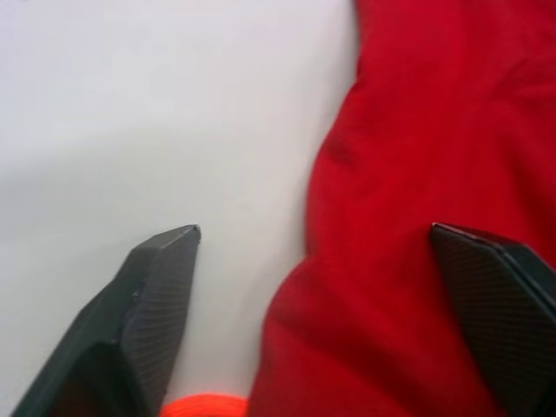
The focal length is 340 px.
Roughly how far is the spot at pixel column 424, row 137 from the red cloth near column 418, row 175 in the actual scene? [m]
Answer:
0.014 m
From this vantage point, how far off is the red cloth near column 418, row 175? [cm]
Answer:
10.4 cm
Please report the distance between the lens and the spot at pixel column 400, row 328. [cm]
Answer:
8.0 cm
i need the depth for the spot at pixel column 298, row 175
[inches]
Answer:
4.5 in
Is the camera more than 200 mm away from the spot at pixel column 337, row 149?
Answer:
No
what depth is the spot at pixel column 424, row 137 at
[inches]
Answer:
4.3 in
